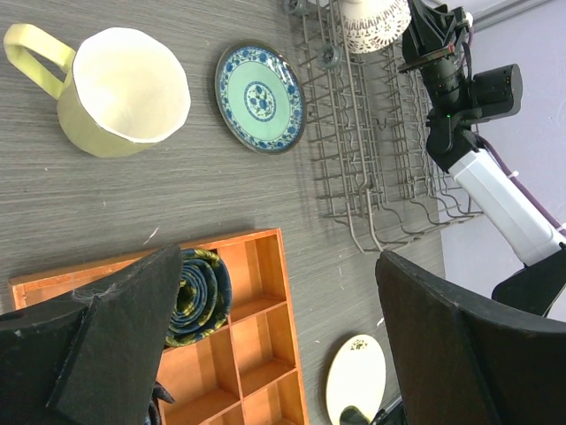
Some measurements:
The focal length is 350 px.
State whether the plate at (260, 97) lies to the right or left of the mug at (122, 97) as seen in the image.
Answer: right
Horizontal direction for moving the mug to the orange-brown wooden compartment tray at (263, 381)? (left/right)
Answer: right
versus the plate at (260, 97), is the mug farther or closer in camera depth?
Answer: closer
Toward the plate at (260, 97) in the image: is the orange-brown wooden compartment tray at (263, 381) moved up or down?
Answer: up
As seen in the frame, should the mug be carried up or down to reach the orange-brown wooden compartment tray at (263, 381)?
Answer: down
